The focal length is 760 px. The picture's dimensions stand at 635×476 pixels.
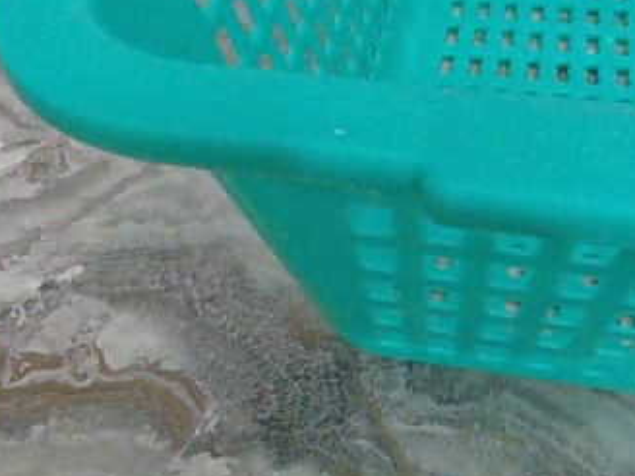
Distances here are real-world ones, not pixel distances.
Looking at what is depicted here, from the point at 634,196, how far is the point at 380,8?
6.78 inches

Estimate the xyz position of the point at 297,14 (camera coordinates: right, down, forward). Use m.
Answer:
(-0.005, -0.051, 0.175)

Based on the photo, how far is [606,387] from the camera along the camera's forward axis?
0.536ft

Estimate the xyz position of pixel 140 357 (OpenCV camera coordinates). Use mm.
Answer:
(-43, 29, 187)

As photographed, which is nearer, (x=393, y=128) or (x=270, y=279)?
(x=393, y=128)

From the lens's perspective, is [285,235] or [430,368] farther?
[430,368]

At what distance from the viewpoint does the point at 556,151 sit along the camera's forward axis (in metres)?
0.07

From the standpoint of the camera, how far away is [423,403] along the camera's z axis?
172 mm

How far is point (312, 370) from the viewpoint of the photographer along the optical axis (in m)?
0.18

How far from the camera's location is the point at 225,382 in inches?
7.09

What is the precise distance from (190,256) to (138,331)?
2.6cm

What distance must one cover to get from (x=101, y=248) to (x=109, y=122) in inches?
5.19

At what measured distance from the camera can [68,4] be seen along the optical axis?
0.315ft

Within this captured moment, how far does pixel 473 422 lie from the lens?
0.17 meters

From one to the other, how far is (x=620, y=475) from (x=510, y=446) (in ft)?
0.08

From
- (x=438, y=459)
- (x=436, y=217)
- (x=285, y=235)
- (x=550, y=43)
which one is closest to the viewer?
(x=436, y=217)

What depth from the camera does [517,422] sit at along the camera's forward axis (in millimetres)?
167

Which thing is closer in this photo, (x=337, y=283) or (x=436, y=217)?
(x=436, y=217)

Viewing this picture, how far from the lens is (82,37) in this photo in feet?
0.30

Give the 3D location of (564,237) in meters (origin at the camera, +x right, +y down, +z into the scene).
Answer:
(0.024, 0.000, 0.075)

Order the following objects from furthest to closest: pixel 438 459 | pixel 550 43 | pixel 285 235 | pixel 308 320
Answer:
pixel 550 43 → pixel 308 320 → pixel 438 459 → pixel 285 235
